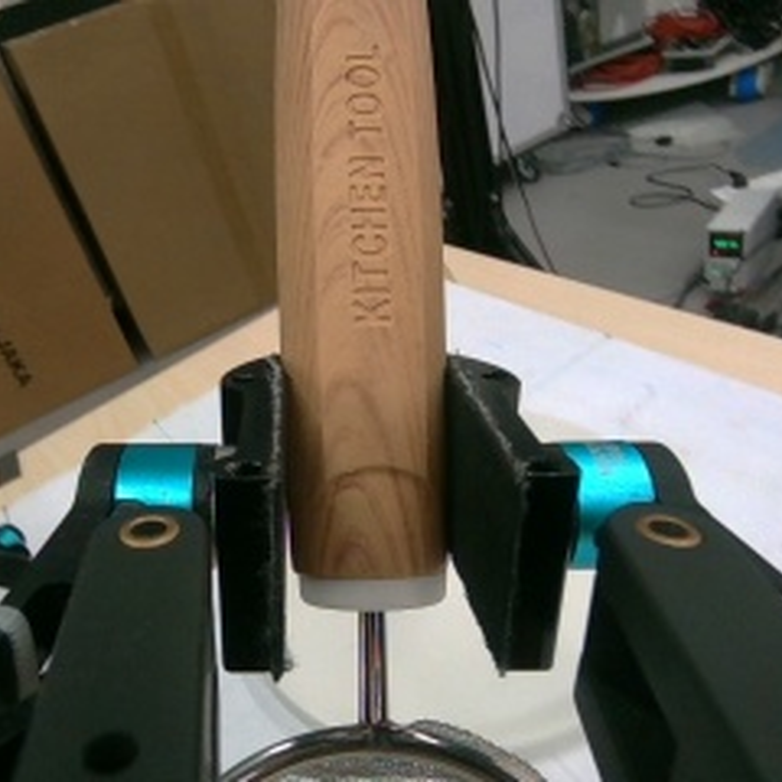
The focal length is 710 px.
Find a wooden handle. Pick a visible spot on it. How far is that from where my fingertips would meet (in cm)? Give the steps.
Where the fingertips would meet: pixel (346, 431), depth ≈ 11.2 cm
Wooden handle: pixel (360, 229), depth ≈ 10.6 cm
Forward = object depth − fingertip depth = 10.6 − 11.2 = -0.6 cm
Right of the fingertips ≈ 0.2 cm
Down from the fingertips ≈ -3.0 cm
Distance = √(forward² + right² + down²) = √((-0.6)² + 0.2² + (-3.0)²) = 3.1 cm
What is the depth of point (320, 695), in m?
0.296
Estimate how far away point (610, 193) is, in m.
2.171
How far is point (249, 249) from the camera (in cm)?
210.6
